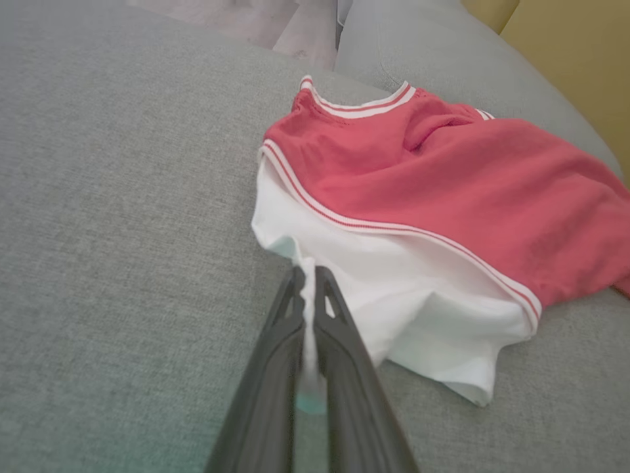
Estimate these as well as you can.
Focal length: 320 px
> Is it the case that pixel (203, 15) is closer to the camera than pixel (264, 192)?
no
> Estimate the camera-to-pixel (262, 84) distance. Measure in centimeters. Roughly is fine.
about 25 cm
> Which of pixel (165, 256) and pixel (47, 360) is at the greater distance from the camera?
pixel (165, 256)
